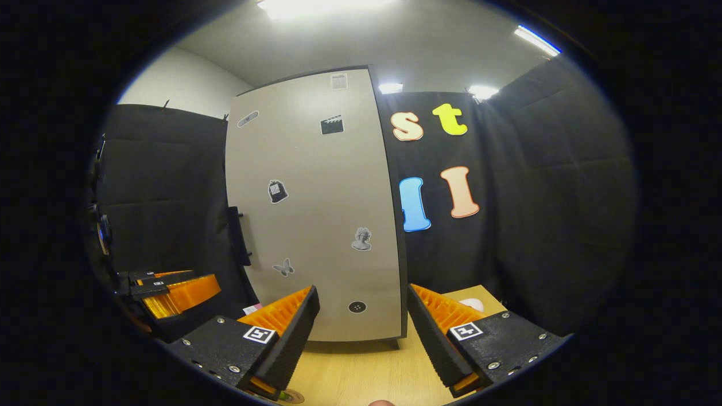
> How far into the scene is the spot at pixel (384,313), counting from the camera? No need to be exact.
0.36m
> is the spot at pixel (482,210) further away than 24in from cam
Yes
